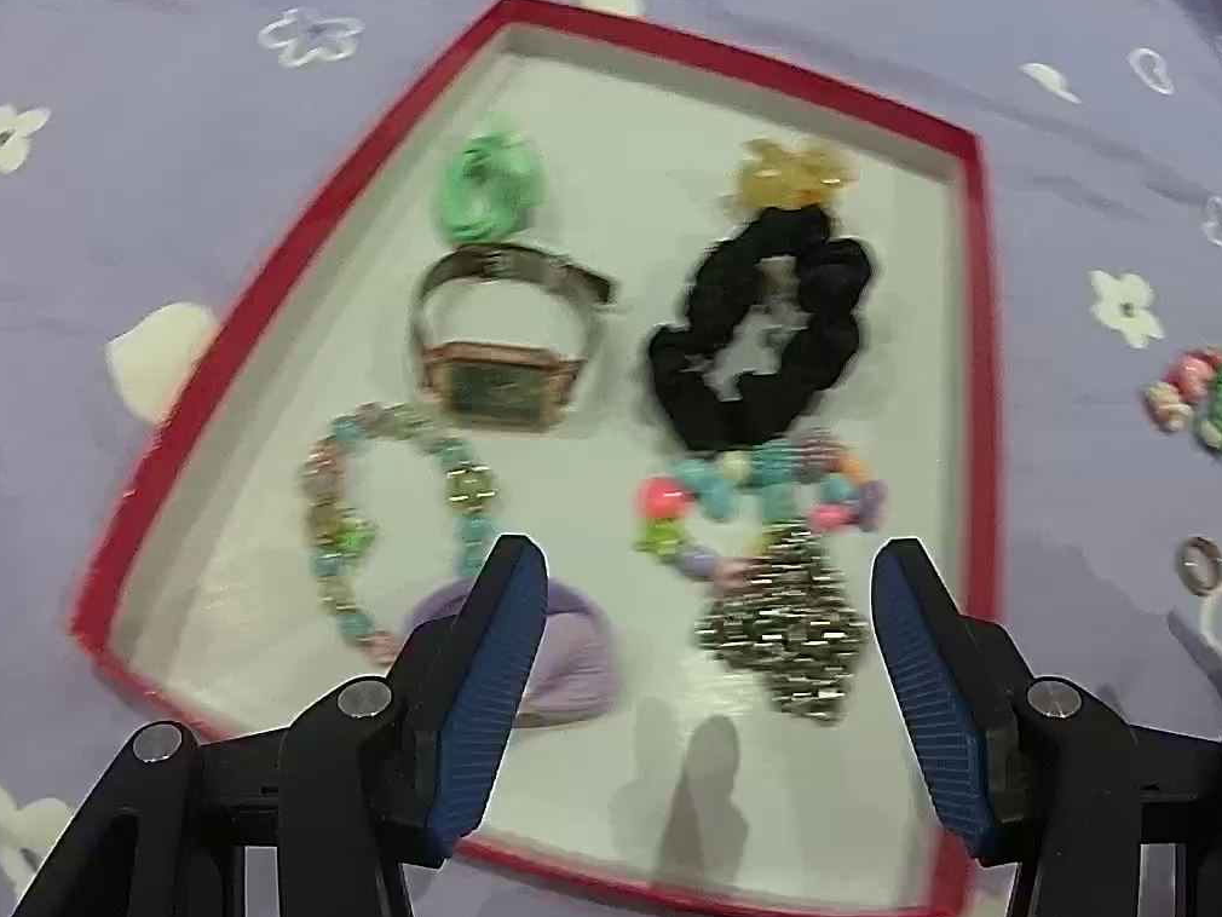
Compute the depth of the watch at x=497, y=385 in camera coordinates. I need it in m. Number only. 0.194
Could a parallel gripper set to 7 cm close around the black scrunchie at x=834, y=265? yep
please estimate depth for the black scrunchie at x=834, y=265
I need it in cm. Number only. 22.6
